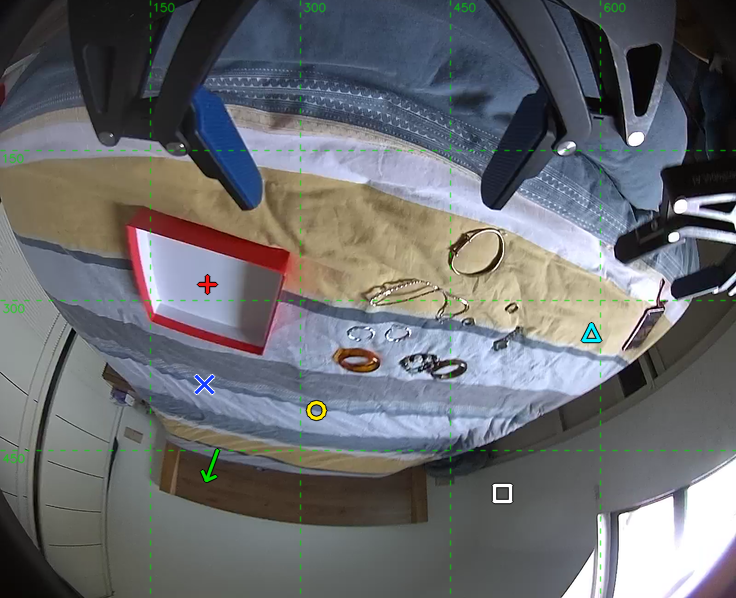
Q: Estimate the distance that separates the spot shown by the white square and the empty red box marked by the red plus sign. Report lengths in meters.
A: 2.14 m
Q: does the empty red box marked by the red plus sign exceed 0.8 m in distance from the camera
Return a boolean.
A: false
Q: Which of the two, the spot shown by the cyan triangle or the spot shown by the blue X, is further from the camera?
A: the spot shown by the blue X
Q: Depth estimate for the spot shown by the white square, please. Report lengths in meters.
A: 1.44 m
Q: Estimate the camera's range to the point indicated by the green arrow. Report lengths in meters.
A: 1.28 m
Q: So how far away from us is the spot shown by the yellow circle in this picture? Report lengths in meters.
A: 0.72 m
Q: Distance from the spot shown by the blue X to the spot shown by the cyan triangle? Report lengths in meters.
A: 0.92 m
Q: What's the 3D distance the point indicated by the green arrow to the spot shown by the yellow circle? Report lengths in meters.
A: 1.41 m
